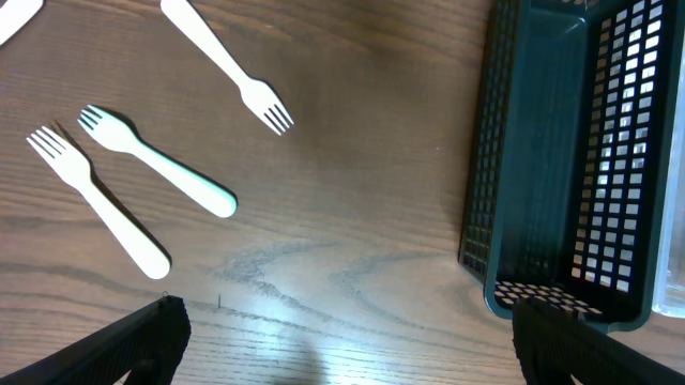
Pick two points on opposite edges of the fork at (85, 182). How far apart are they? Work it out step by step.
Physical span ≈ 16.7 cm
Endpoints: (39, 130), (166, 273)
Span in pixels = √((166 − 39)² + (273 − 130)²) = 191 px
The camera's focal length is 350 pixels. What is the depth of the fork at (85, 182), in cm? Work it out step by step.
Distance = focal length × physical span / span in pixels = 350 × 16.7 / 191 = 30.6 cm
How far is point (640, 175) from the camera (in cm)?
26.8
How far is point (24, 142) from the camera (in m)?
0.301
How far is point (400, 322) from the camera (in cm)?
32.7
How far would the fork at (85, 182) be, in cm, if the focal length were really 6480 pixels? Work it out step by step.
Distance = focal length × physical span / span in pixels = 6480 × 16.7 / 191 = 566.6 cm
